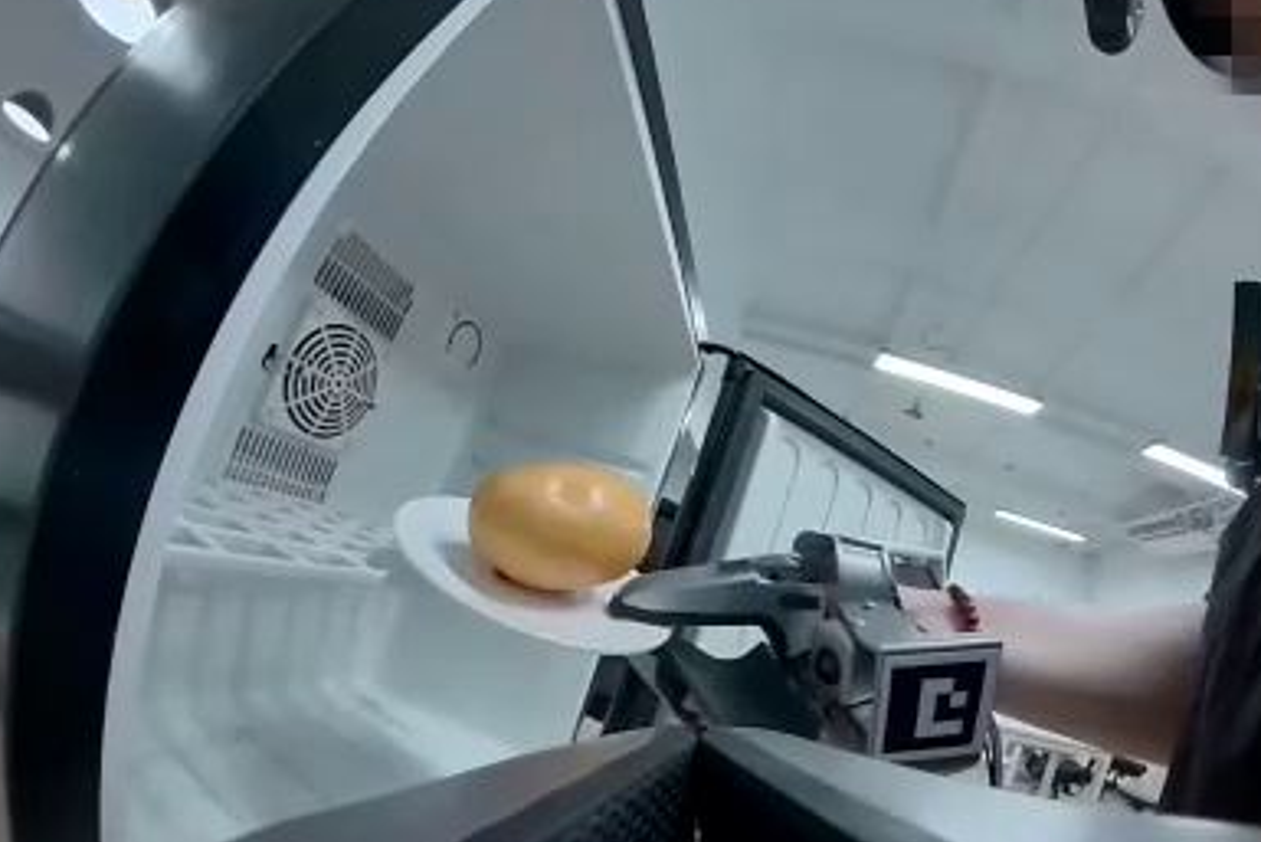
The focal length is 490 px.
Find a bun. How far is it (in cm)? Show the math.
Position in the image: (558, 522)
Endpoints: (470, 529), (650, 529)
Span in pixels = 650 − 470 = 180 px
True span ≈ 8.8 cm
Distance = focal length × true span ÷ span in pixels = 490 × 8.8 ÷ 180 = 24.0 cm
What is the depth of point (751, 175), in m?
3.007
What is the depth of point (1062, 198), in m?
2.309
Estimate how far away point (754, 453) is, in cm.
46.2
